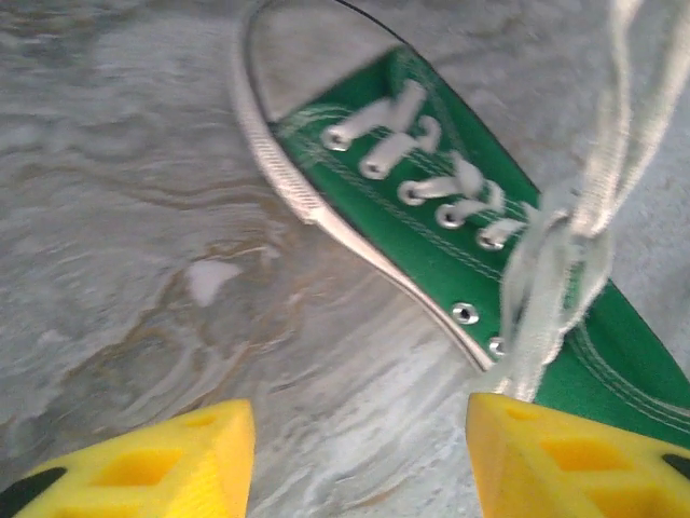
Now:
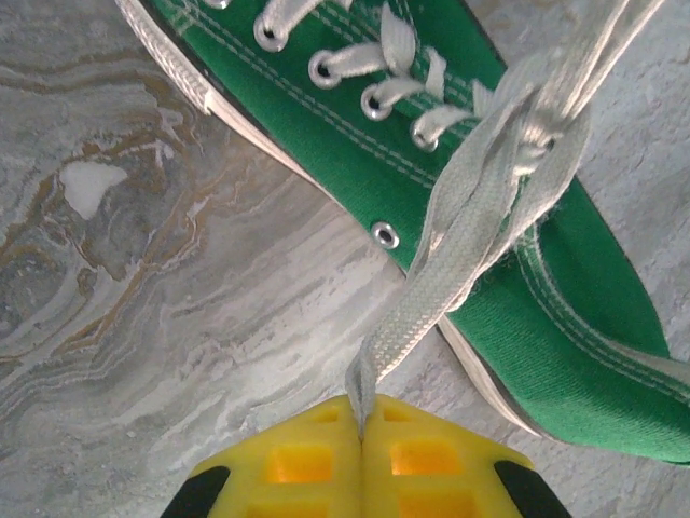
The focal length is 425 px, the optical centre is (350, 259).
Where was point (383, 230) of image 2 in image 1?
[463, 308]
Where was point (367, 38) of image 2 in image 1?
[443, 173]
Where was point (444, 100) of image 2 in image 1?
[506, 215]
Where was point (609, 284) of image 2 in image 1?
[646, 355]
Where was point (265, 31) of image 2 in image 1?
[370, 167]
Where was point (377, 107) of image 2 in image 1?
[453, 219]
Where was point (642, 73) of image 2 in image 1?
[634, 196]
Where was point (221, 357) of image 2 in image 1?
[311, 431]
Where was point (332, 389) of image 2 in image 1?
[410, 462]
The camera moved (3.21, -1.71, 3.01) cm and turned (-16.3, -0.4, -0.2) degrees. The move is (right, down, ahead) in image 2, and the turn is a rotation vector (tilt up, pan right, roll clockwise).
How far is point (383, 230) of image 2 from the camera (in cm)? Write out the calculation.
Match in image 1: (463, 308)
Lens distortion: small
Corrected for the turn = (463, 308) rotated by (16.3, 0.4, 0.2) degrees = (467, 187)
Parallax in x = 467 − 383 = 84 px
Pixels from centre = 467 − 350 = 117 px
Depth = (focal length × move right − pixels from centre × move ahead) / parallax = (425 × 3.21 − 117 × 3.01) / 84 = (1364.25 − 352.17) / 84 = 1012.08 / 84 = 12.0 cm
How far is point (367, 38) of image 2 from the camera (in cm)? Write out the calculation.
Match in image 1: (443, 173)
Lens distortion: small
Corrected for the turn = (443, 173) rotated by (16.3, 0.4, 0.2) degrees = (457, 36)
Parallax in x = 457 − 367 = 90 px
Pixels from centre = 457 − 350 = 107 px
Depth = (focal length × move right − pixels from centre × move ahead) / parallax = (425 × 3.21 − 107 × 3.01) / 90 = (1364.25 − 322.07) / 90 = 1042.18 / 90 = 11.6 cm
